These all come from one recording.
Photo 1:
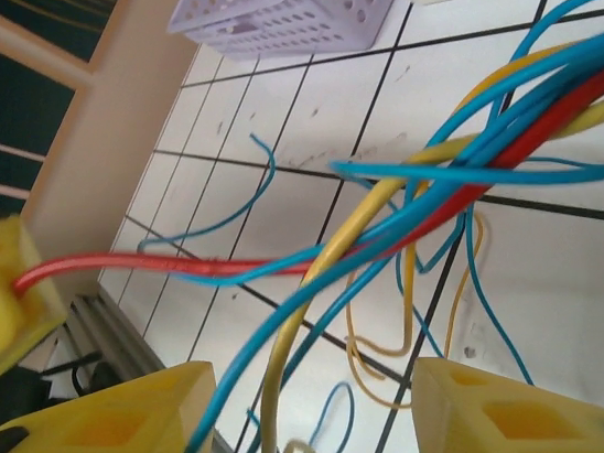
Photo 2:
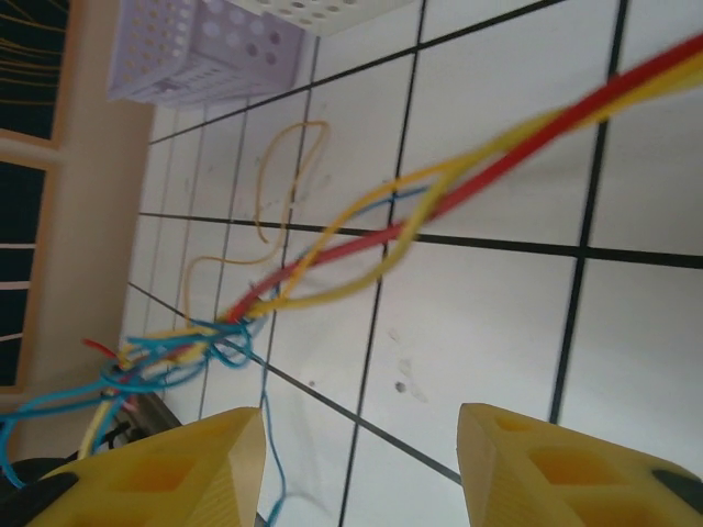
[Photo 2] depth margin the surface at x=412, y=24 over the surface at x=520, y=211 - 58 mm.
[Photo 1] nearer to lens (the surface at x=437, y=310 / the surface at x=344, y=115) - The surface at x=437, y=310.
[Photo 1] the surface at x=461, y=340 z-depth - 202 mm.
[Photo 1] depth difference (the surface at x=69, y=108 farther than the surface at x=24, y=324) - 523 mm.
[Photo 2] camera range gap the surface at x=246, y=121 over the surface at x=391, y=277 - 152 mm.
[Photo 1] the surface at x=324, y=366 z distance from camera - 258 mm.
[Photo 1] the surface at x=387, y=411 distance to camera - 218 mm.
